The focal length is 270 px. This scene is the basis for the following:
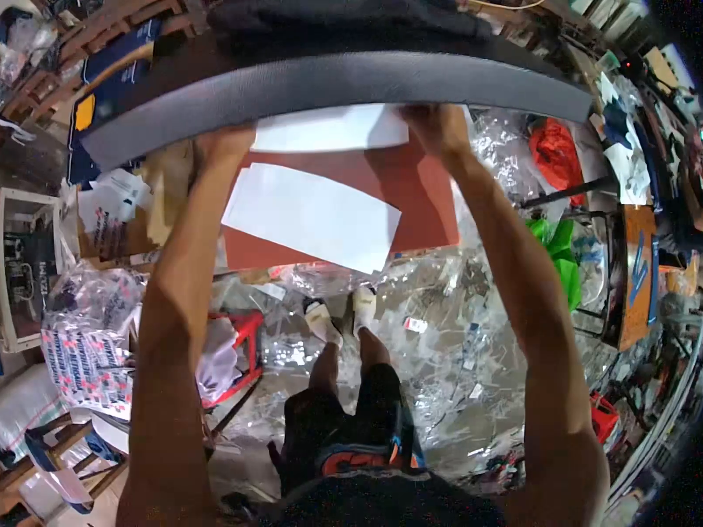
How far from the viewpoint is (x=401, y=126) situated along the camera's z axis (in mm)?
390

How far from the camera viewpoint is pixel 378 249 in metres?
0.417

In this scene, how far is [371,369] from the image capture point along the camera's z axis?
2.378 ft

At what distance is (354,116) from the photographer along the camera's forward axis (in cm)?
37.5

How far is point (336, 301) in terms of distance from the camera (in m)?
1.280

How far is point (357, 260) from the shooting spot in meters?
0.415

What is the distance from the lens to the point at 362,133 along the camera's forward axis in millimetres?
391

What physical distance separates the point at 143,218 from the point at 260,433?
1.281 m

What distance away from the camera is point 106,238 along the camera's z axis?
624 millimetres

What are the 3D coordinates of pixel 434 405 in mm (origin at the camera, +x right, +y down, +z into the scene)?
(487, 789, 1312)

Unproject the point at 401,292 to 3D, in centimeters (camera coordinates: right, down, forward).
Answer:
(24.0, 13.7, 126.1)

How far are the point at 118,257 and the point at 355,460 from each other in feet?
3.059

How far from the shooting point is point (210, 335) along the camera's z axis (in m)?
0.858

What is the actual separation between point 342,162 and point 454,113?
0.198m

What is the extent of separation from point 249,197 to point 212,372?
66.0cm

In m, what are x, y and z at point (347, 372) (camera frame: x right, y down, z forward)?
(-0.011, 0.531, 1.249)
